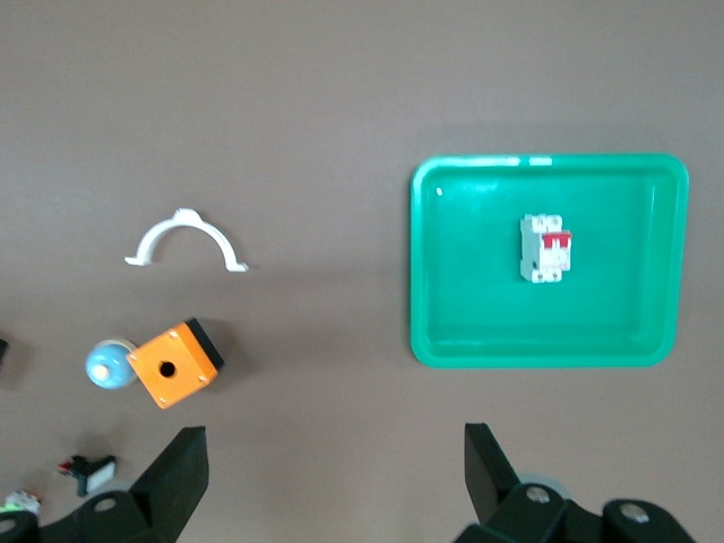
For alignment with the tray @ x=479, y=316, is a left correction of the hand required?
No.
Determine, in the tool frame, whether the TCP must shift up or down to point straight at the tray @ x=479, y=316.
Down.
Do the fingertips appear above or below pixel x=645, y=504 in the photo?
Above.
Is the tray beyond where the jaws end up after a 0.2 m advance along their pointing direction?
Yes.
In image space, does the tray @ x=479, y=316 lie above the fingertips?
Yes.
